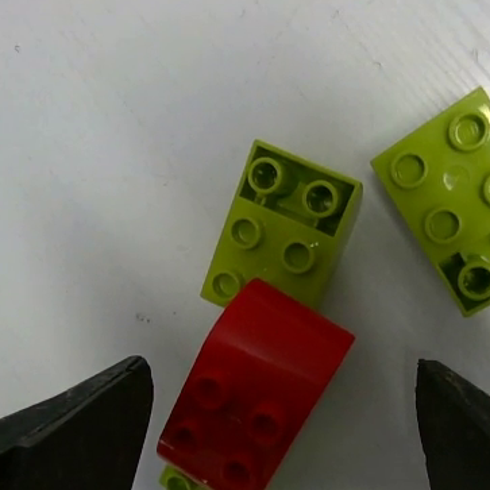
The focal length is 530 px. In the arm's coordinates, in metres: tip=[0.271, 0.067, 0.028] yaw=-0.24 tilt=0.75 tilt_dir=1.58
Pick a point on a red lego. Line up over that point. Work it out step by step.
Red lego: pixel (270, 357)
Where the gripper would land: (281, 371)
Gap right in the picture ≈ 0.003 m
Gap up in the picture ≈ 0.009 m
Picture right, in the arm's axes = (cos(yaw), sin(yaw)) = (cos(-0.24), sin(-0.24)) = (0.971, -0.238)
Picture up, in the arm's axes = (-sin(yaw), cos(yaw)) = (0.238, 0.971)
Move = gap right × picture right + gap up × picture up = 0.003 × (0.971, -0.238) + 0.009 × (0.238, 0.971) = (0.005, 0.008) m
New position = tip + move = (0.271, 0.067) + (0.005, 0.008) = (0.276, 0.075) m
Length of the move = √(0.005² + 0.008²) = 0.009 m
Lined up before moving (within 0.02 m)? 0.009 < 0.02, so yes
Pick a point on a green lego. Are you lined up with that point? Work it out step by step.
Green lego: pixel (474, 204)
Where the gripper would land: (281, 371)
Gap right in the picture ≈ 0.049 m
Gap up in the picture ≈ 0.046 m
Picture right, in the arm's axes = (cos(yaw), sin(yaw)) = (cos(-0.24), sin(-0.24)) = (0.971, -0.238)
Picture up, in the arm's axes = (-sin(yaw), cos(yaw)) = (0.238, 0.971)
Move = gap right × picture right + gap up × picture up = 0.049 × (0.971, -0.238) + 0.046 × (0.238, 0.971) = (0.059, 0.033) m
New position = tip + move = (0.271, 0.067) + (0.059, 0.033) = (0.330, 0.100) m
Length of the move = √(0.059² + 0.033²) = 0.068 m
Lined up (within 0.02 m)? 0.068 ≥ 0.02, so no
